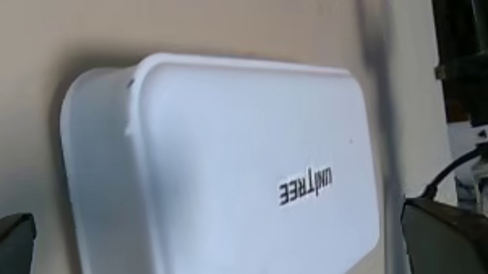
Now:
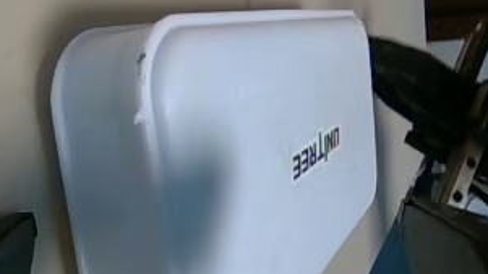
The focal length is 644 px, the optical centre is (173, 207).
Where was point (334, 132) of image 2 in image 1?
[325, 171]
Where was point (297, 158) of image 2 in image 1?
[284, 186]
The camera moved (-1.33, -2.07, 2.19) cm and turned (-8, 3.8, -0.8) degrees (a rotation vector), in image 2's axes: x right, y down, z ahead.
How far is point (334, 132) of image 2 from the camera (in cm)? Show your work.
In image 1: (325, 171)
Lens distortion: small
With the camera's turn undone = (325, 171) rotated by (8, -3.8, 0.8) degrees = (284, 82)
Shift in x = 284 - 334 = -50 px
Pixels from centre = 284 - 173 = 111 px
Depth = (focal length * move right - pixels from centre * move ahead) / shift = (644 * (-1.33) - 111 * 2.19) / (-50) = (-856.52 - 243.09) / (-50) = -1099.61 / (-50) = 22.0 cm
